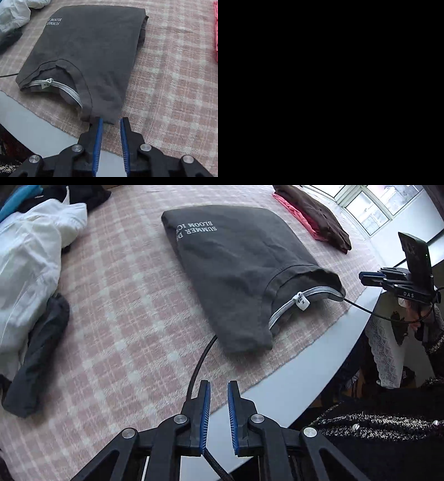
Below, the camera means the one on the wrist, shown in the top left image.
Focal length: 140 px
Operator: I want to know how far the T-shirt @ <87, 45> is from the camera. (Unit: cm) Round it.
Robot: It's 26 cm away.
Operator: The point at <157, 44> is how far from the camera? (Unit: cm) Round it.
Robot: Maybe 25 cm.
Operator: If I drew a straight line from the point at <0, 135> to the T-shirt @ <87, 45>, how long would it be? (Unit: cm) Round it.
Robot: 111 cm
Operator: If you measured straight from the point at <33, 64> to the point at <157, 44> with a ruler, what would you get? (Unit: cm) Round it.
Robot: About 27 cm.
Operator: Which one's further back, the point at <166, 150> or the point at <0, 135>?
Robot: I think the point at <0, 135>.
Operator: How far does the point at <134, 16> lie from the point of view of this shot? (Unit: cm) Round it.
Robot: It's roughly 26 cm from the lens.
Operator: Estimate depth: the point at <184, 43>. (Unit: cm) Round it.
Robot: I'd say 24 cm.
